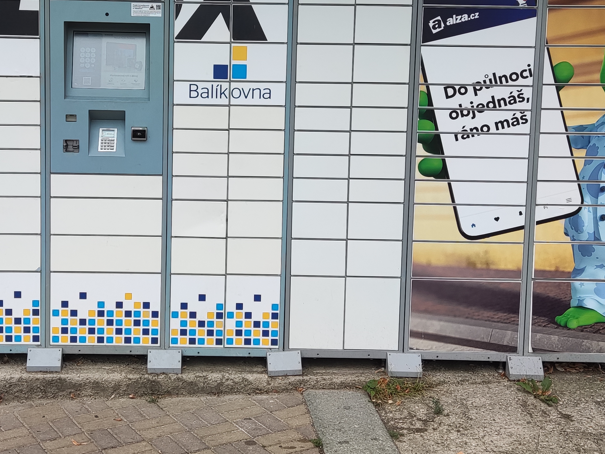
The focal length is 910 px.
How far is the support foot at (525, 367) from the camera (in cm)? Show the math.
Edge pixels: (506, 367), (543, 367)
Actual size ≈ 18.1 cm
Apparent size = 543 - 506 = 37 px
Distance from the camera = focal length * actual size / apparent size = 910 * 18.1 / 37 = 445.2 cm
